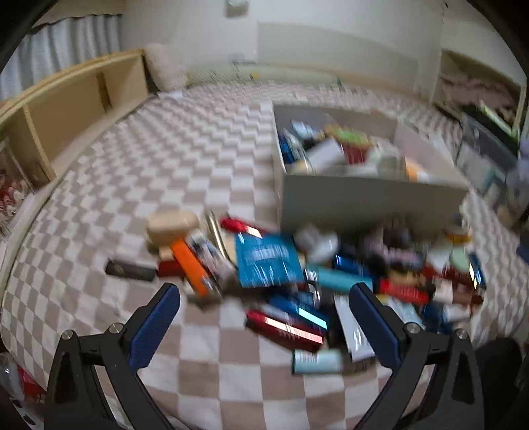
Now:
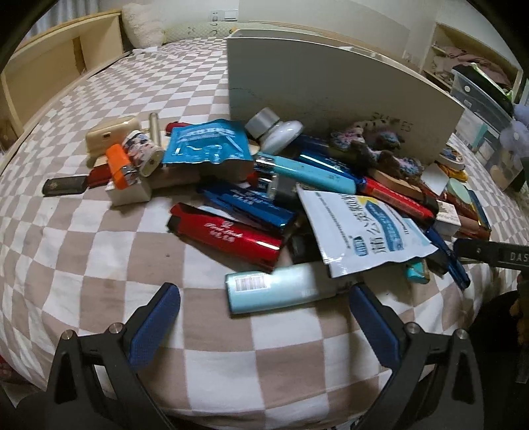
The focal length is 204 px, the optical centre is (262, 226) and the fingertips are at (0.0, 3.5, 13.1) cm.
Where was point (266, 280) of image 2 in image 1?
[315, 358]
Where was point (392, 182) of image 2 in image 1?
[400, 278]
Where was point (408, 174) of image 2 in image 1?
[413, 271]
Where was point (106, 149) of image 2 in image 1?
[170, 244]
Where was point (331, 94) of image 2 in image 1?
[362, 208]
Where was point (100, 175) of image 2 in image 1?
[169, 271]
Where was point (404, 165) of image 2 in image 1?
[411, 262]
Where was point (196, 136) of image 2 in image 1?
[260, 256]
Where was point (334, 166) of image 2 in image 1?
[359, 270]
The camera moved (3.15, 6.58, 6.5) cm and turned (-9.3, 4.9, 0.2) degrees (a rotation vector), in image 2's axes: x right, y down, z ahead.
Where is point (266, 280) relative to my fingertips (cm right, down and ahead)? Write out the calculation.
Same point in image 1: (315, 358)
Lens distortion: too large to triangulate
Depth ≈ 11.0 cm
Right of the camera = (x - centre x) × depth / focal length = (266 - 262) × 11.0 / 204 = 0.2 cm
Down from the camera = (y - centre y) × depth / focal length = (280 - 226) × 11.0 / 204 = 2.9 cm
Offset = (right, down, depth) - fingertips = (0.2, 2.9, 11.0) - (0.0, 3.5, 13.1) = (0.2, -0.6, -2.1) cm
Between the fingers? maybe
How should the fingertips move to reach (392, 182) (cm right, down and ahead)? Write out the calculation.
Same point in image 1: (400, 278)
Lens distortion: too large to triangulate
Depth ≈ 13.6 cm
Right of the camera ≈ 10.4 cm
Down from the camera ≈ -3.6 cm
Offset = (right, down, depth) - fingertips = (10.4, -3.6, 13.6) - (0.0, 3.5, 13.1) = (10.4, -7.1, 0.5) cm
Between the fingers? no
